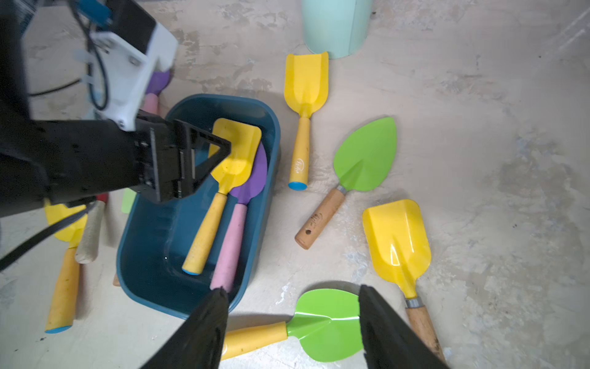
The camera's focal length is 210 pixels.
left or right of the gripper, the wooden handle seen at (314, 226)?
A. right
B. left
-> A
left or right of the gripper, the yellow shovel seen at (306, 74)?
A. left
B. right
-> B
left or right of the gripper, the yellow handle seen at (195, 260)?
A. left
B. right
-> A
Up or down, and how much, to bring the fingers in line with the yellow shovel seen at (306, 74) in the wrist camera picture?
A. up 83mm
B. down 83mm
-> A
How deep is the yellow shovel seen at (306, 74) relative to the fingertips, in the gripper's pointing direction?
A. 305mm
B. 149mm
-> A
